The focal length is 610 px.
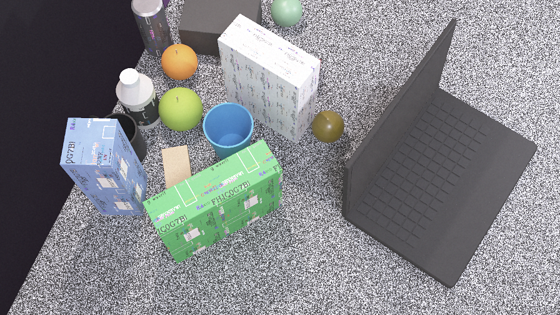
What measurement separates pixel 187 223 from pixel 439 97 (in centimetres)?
52.2

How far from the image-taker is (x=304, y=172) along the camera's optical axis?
3.469 feet

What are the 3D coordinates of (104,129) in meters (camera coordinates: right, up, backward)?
(-0.243, 0.038, -0.846)

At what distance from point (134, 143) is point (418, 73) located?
465 millimetres

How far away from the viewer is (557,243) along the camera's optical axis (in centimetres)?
100.8

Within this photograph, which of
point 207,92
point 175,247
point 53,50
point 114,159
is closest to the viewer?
point 114,159

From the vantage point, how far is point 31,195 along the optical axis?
5.330 feet

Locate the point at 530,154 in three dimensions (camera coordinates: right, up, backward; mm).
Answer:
(433, 6, -1058)

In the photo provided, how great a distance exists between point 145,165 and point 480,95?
615 millimetres

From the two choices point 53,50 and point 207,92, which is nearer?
point 207,92

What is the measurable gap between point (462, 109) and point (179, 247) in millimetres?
554

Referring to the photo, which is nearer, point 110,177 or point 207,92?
point 110,177

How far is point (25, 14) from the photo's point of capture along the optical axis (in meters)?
1.351

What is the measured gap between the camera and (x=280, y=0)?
113.0 cm

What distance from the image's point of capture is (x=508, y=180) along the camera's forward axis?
1039 millimetres

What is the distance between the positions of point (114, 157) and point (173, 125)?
0.209 meters

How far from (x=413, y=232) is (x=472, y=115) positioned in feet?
0.814

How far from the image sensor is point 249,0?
3.641 ft

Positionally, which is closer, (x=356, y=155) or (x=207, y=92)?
(x=356, y=155)

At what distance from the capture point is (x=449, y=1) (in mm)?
1201

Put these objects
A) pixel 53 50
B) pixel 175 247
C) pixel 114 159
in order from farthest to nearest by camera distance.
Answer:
1. pixel 53 50
2. pixel 175 247
3. pixel 114 159

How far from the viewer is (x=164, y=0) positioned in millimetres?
2228

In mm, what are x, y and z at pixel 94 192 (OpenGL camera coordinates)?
(-281, -53, -927)
